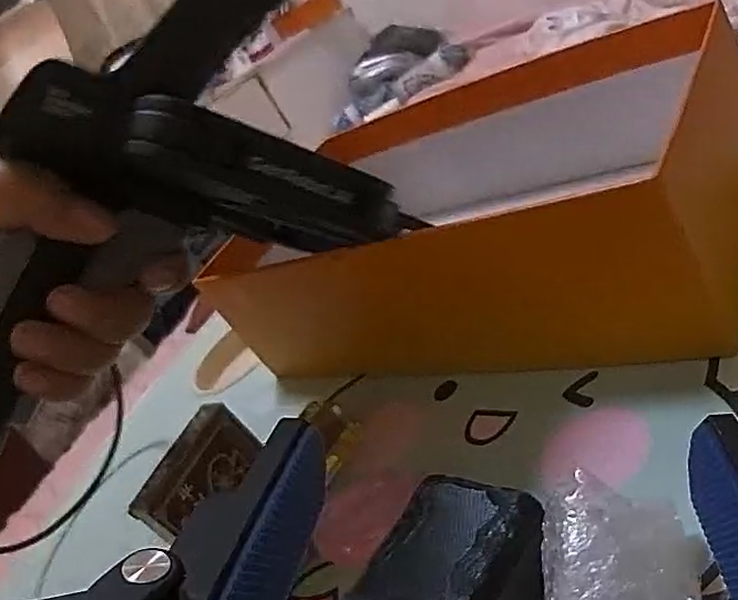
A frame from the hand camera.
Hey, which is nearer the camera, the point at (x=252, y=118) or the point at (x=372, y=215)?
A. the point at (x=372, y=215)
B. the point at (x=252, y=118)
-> A.
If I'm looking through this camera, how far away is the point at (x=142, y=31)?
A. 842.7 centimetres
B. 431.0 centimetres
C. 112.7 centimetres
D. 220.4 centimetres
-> D.
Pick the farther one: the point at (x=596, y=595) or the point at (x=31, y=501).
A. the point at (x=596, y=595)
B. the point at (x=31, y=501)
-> B.
